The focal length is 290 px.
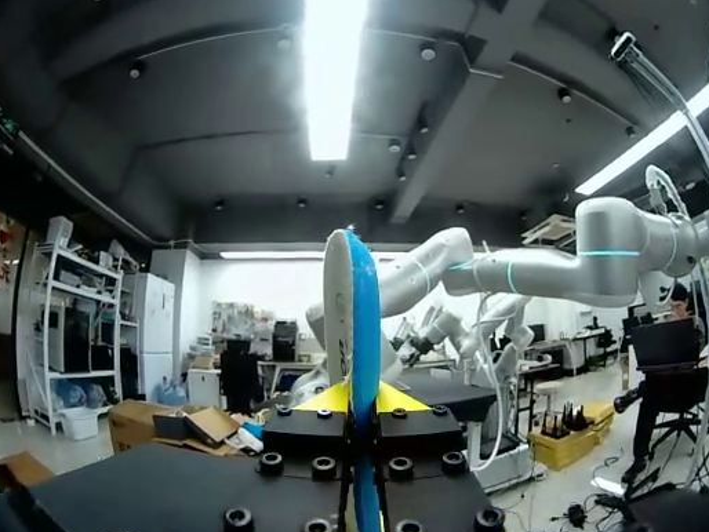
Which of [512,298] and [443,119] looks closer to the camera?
[512,298]

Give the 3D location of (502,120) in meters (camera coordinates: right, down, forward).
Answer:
(1.682, -1.696, 2.741)

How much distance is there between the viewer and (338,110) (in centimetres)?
172.9

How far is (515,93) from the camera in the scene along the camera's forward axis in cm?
231.2

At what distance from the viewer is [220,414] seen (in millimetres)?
1369

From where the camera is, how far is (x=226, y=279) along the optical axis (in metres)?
4.883

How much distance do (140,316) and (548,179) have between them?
627.5 cm

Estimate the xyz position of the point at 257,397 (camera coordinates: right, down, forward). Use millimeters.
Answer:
(-1234, 1641, 3255)

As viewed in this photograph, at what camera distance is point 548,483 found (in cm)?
114.6

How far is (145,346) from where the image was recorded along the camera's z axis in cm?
303.4

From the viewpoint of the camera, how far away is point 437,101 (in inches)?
96.15

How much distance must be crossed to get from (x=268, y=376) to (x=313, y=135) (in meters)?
3.415

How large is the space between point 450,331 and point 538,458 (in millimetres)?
1350

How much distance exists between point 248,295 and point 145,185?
257.3 cm

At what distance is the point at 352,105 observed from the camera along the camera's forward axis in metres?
1.680

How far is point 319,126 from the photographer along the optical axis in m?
1.869

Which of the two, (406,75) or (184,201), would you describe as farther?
(184,201)

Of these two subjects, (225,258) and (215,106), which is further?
(225,258)

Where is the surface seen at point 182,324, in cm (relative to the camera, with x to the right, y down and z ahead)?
(-274.9, 90.8, 401.5)

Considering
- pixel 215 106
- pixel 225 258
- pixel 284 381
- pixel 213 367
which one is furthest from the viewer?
pixel 225 258

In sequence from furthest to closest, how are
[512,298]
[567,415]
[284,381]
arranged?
[284,381] → [567,415] → [512,298]

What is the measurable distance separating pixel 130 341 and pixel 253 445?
9.929 ft

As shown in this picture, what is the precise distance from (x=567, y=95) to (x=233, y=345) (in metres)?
4.751
